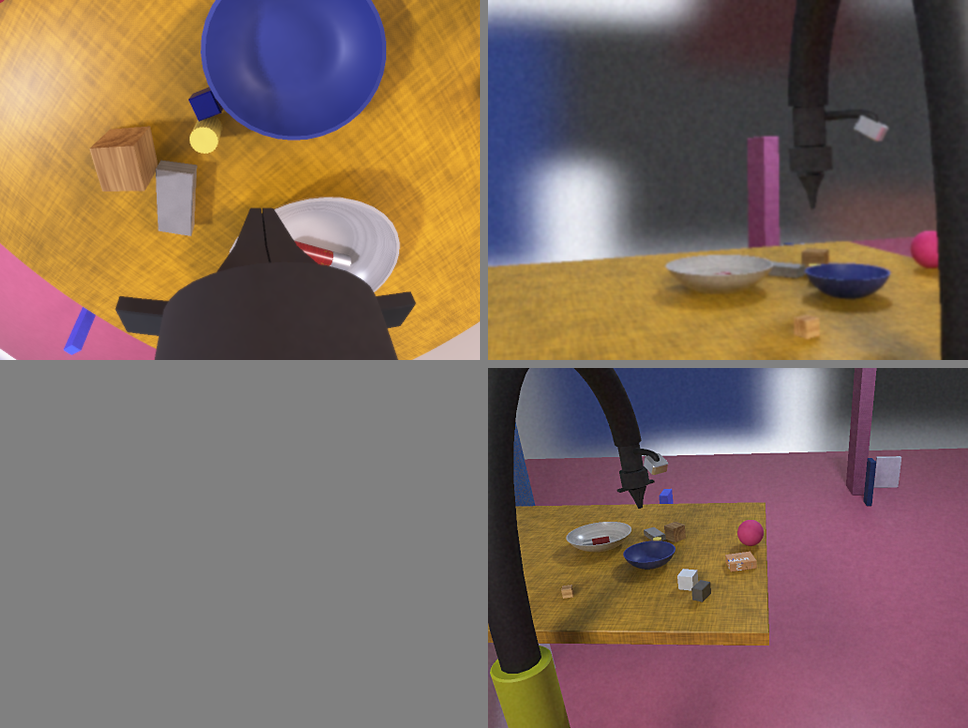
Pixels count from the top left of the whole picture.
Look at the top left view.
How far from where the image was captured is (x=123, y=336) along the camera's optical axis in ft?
5.903

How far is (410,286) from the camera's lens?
33.9 cm

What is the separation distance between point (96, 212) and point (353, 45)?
0.288m

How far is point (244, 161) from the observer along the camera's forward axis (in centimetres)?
25.7

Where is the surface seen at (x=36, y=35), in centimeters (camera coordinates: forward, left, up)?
(20.3, 17.9, 12.3)

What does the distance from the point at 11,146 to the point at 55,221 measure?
0.102m

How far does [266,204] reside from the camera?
0.279 metres

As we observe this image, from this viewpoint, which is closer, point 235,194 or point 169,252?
point 235,194

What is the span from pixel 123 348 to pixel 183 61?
2314 mm

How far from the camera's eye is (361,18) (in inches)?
6.73

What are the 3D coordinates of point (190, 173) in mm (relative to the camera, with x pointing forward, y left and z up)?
(247, 41, 6)

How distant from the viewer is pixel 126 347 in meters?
1.893

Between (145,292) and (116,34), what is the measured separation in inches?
11.98

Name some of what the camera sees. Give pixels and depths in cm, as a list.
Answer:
- battery (326, 256): 28.5 cm
- block (125, 159): 21.7 cm
- bowl (293, 49): 20.2 cm
- cap (206, 134): 21.6 cm
- cube (204, 103): 21.3 cm

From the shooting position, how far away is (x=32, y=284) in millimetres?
1608

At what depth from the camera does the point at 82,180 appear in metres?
0.277
